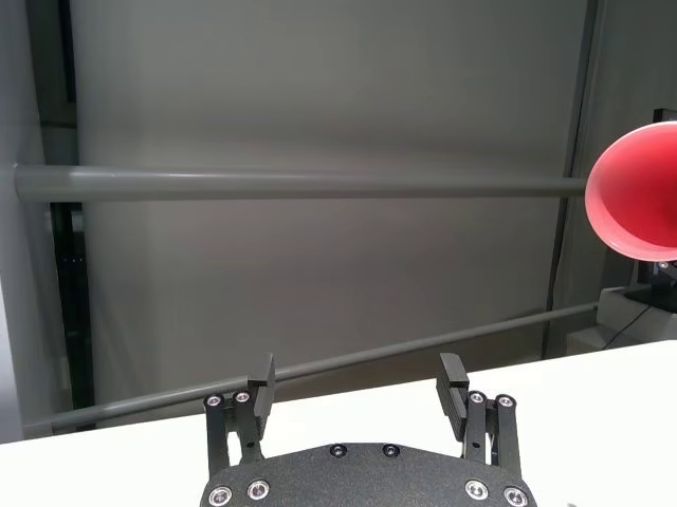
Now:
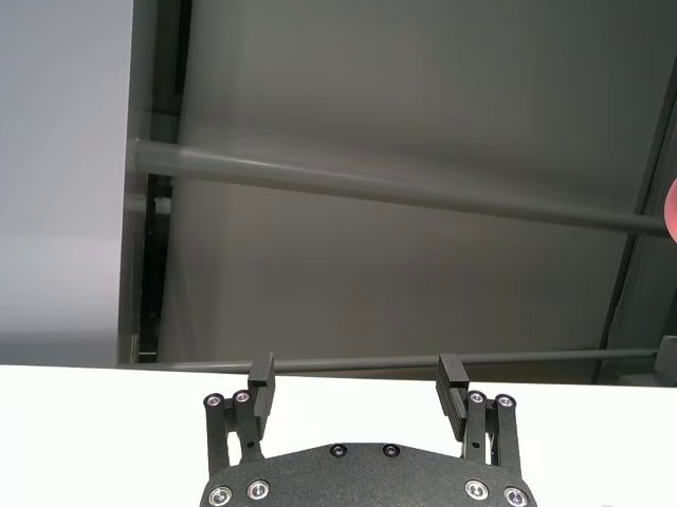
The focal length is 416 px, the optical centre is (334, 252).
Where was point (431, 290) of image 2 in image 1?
[379, 279]
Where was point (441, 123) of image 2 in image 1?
[366, 106]
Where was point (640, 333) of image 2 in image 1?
[581, 288]
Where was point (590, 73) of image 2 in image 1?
[507, 41]
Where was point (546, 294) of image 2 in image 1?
[491, 264]
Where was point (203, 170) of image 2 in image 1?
[104, 191]
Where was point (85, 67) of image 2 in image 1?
out of view
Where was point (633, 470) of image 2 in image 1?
[587, 451]
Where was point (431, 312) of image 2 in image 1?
[381, 300]
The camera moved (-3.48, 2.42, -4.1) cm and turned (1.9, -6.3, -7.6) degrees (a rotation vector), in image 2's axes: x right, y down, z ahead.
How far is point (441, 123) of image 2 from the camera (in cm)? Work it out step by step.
In image 1: (366, 106)
Lens distortion: small
Corrected for the turn = (366, 106) rotated by (-1.9, 6.3, 7.6) degrees = (430, 128)
Disparity in x = 430 − 441 = -11 px
Pixels from centre = 430 − 334 = 96 px
Depth = (focal length × move right − pixels from centre × move ahead) / disparity = (416 × (-3.48) − 96 × (-4.1)) / (-11) = (-1447.68 − (-393.6)) / (-11) = -1054.08 / (-11) = 95.8 cm
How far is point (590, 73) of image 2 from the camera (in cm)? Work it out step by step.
In image 1: (507, 41)
Lens distortion: small
Corrected for the turn = (507, 41) rotated by (-1.9, 6.3, 7.6) degrees = (587, 75)
Disparity in x = 587 − 590 = -3 px, too small to triangulate
Estimated depth ≈ 106.5 cm
